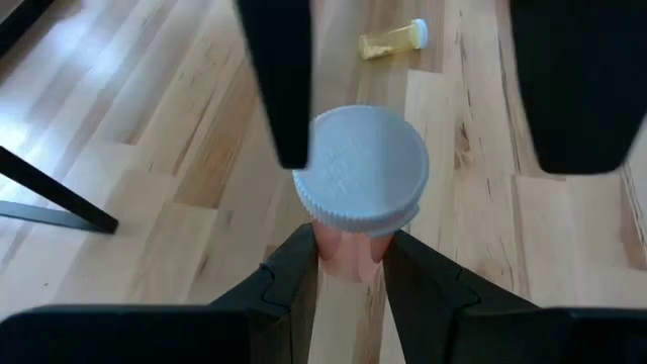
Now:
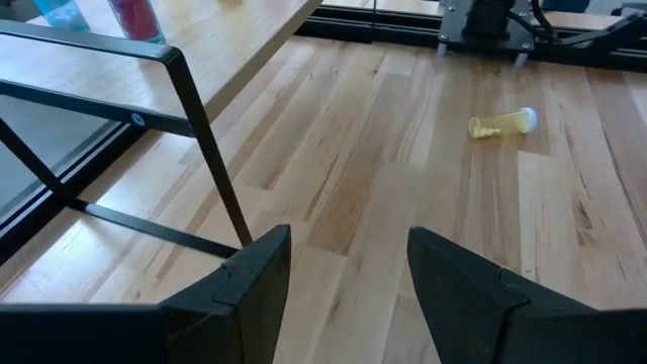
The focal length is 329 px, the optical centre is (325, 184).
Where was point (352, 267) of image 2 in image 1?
[222, 220]
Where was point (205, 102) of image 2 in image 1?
out of view
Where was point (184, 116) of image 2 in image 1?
out of view
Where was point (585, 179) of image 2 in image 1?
[472, 97]
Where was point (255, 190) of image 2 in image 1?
[117, 146]
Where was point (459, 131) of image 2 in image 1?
[349, 52]
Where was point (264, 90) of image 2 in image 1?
[128, 17]
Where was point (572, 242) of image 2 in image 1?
[448, 166]
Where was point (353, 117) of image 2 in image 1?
[232, 45]
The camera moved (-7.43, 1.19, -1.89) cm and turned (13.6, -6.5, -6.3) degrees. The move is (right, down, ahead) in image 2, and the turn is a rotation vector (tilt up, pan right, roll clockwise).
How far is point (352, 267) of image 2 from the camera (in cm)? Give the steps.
Same point in image 1: (222, 220)
Lens distortion: small
Corrected for the turn = (222, 220) rotated by (-13.6, 6.5, 6.3) degrees = (250, 290)
Shift in x = 250 − 352 = -102 px
Pixels from centre = 250 − 325 = -75 px
Depth = (focal length × move right − pixels from centre × move ahead) ÷ shift = (329 × (-7.43) − (-75) × (-1.89)) ÷ (-102) = (-2444.47 − 141.75) ÷ (-102) = -2586.22 ÷ (-102) = 25.4 cm
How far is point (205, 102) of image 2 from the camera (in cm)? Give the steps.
Same point in image 1: out of view, so can't triangulate
Depth ≈ 16.3 cm
